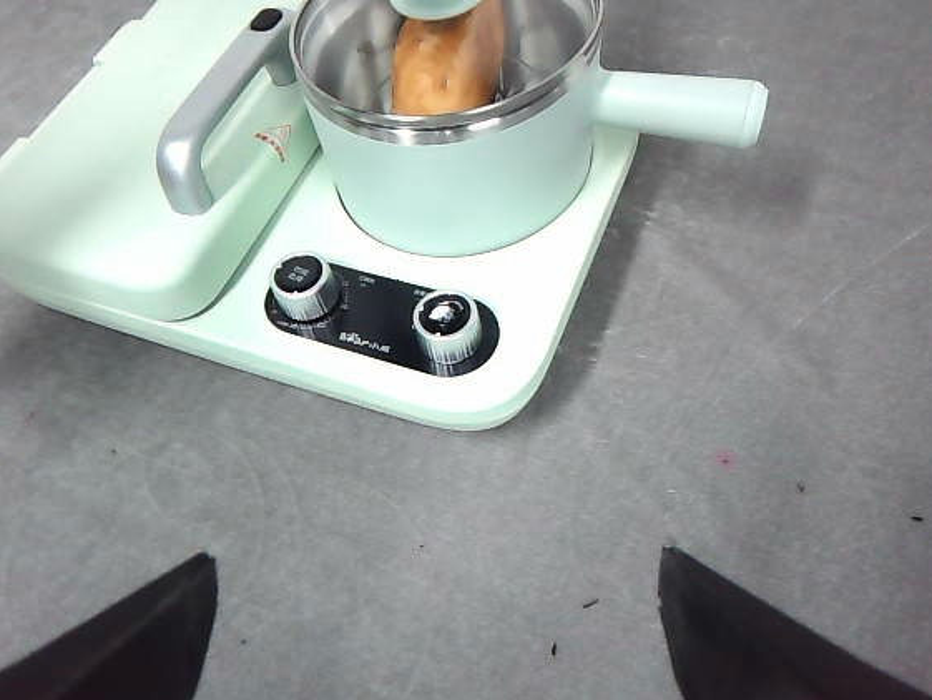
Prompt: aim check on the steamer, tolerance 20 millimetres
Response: No.

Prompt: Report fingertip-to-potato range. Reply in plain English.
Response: The Euclidean distance from the gripper fingertips to the potato is 323 millimetres.

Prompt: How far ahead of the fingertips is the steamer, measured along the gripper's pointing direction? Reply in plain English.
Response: Along the gripper's pointing direction, the steamer lies ahead of the fingertips by 274 millimetres.

